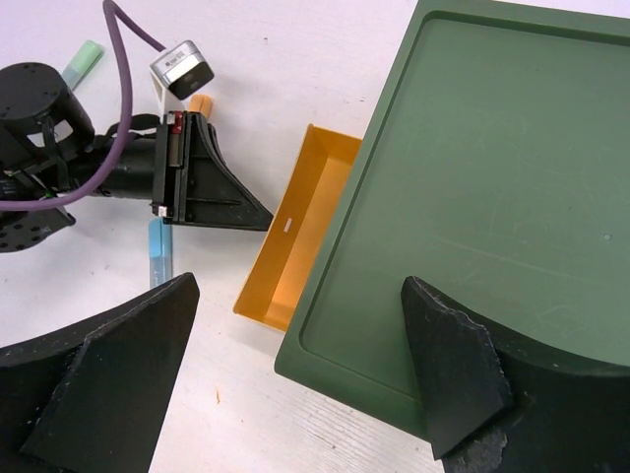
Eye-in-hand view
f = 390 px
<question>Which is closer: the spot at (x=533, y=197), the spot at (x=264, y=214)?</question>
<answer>The spot at (x=533, y=197)</answer>
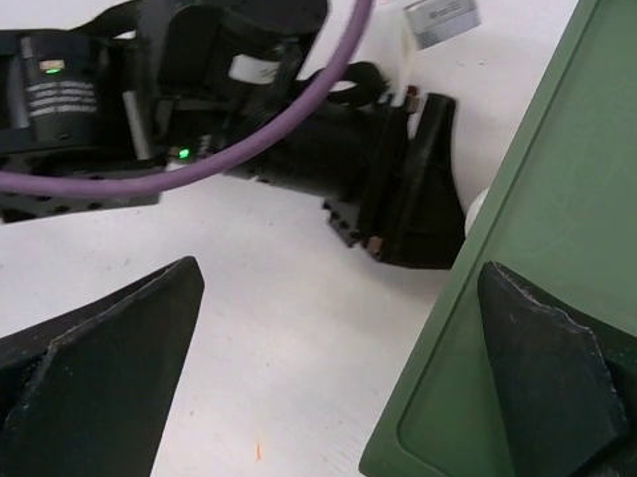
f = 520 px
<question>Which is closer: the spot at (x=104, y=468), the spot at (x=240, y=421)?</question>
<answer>The spot at (x=104, y=468)</answer>
